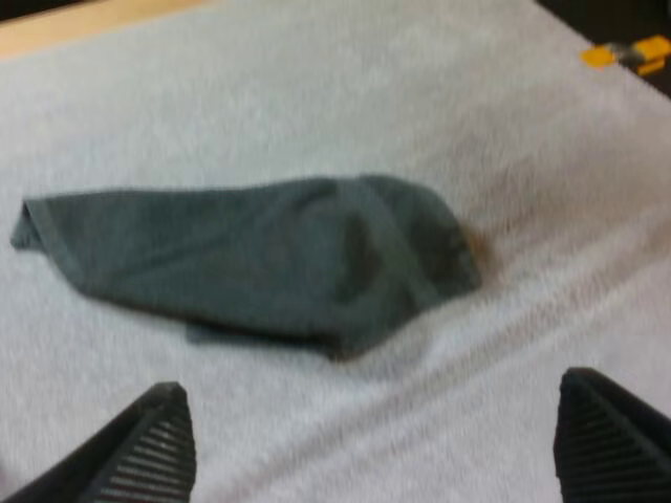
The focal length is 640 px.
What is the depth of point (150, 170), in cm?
53.0
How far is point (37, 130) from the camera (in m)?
0.540
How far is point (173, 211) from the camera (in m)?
0.481
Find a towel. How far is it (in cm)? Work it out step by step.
Position in the image: (263, 257)
Edges: (67, 277), (473, 259)
Size in pixels = √((473 − 67)² + (277 − 259)²) = 406 px
Physical size ≈ 30.2 cm
Depth = focal length × physical size ÷ size in pixels = 640 × 30.2 ÷ 406 = 47.6 cm
